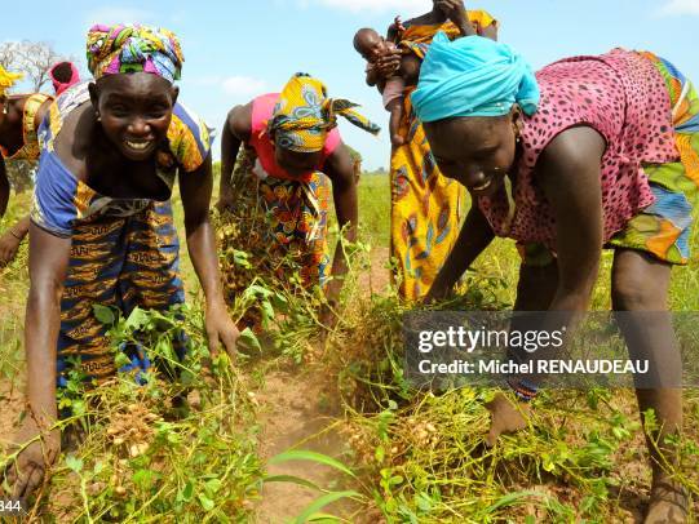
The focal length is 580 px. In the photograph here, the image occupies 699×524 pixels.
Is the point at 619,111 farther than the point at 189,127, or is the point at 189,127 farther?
the point at 189,127

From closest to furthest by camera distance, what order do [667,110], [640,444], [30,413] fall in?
[30,413] → [667,110] → [640,444]

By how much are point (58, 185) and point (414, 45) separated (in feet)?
7.11

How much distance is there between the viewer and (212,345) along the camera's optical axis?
1.98 meters

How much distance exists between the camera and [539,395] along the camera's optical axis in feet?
6.84

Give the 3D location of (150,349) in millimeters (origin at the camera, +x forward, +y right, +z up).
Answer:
(1930, -673, -295)

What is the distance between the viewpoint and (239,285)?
3.29m

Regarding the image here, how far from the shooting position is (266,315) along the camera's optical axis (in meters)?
2.07

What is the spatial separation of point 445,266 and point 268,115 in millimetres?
1377

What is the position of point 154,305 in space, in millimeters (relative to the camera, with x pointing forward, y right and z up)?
(2375, -812, -180)

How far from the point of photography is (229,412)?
179 centimetres

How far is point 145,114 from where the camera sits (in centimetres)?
176

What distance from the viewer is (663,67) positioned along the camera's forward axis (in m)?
1.92

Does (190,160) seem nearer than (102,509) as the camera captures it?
No

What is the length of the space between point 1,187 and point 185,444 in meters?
2.52

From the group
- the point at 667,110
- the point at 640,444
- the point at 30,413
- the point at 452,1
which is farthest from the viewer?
the point at 452,1

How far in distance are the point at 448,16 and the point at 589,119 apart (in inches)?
68.9

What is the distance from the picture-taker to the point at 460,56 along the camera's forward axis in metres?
1.51

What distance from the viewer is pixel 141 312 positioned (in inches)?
76.3

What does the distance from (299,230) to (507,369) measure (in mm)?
1514

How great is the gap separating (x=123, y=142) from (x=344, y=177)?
54.9 inches

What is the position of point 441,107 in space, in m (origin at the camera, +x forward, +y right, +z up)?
(1.50, 0.24, 0.40)

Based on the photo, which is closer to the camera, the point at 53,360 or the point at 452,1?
the point at 53,360
